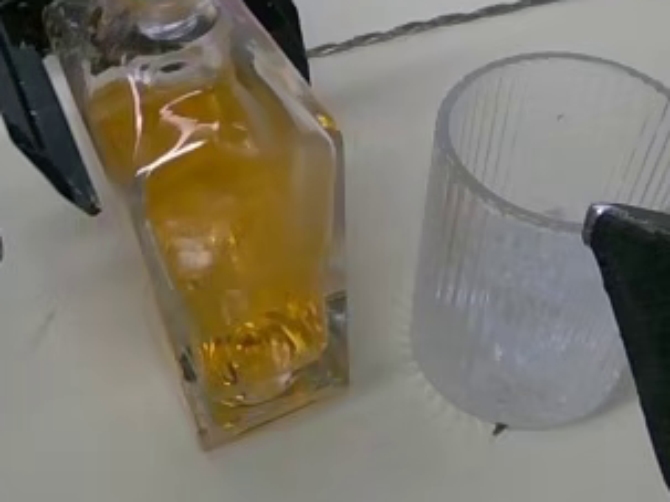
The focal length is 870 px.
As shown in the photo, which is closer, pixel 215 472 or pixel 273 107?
pixel 273 107

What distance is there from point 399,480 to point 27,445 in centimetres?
11.5

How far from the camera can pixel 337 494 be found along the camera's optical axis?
10.46 inches

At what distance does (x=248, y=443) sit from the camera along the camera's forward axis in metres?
0.274

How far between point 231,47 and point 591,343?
12.8cm

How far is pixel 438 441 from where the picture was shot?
0.917 ft

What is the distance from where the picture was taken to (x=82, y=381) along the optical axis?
283 millimetres

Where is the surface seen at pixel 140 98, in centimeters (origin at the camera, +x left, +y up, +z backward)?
(4.6, 3.6, -19.9)

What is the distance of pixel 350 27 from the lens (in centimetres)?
40.7

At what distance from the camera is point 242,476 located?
26.7 centimetres

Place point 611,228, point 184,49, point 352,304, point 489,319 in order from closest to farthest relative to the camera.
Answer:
point 611,228 < point 184,49 < point 489,319 < point 352,304

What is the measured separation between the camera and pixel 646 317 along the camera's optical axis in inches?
3.87

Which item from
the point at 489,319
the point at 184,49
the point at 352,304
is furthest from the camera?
the point at 352,304

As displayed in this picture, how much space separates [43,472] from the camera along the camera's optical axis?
26.3 cm

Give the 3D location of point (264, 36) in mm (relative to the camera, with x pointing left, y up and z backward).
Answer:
(18, 55, -219)

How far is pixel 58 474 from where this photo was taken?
263 millimetres

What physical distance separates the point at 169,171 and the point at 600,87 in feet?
0.422

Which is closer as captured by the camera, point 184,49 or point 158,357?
point 184,49

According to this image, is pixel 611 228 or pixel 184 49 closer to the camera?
pixel 611 228

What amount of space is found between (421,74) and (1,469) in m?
0.239

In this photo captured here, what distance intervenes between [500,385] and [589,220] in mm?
163

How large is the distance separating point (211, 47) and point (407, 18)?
0.230 m

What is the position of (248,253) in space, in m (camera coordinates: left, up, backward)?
(0.022, 0.000, -0.219)
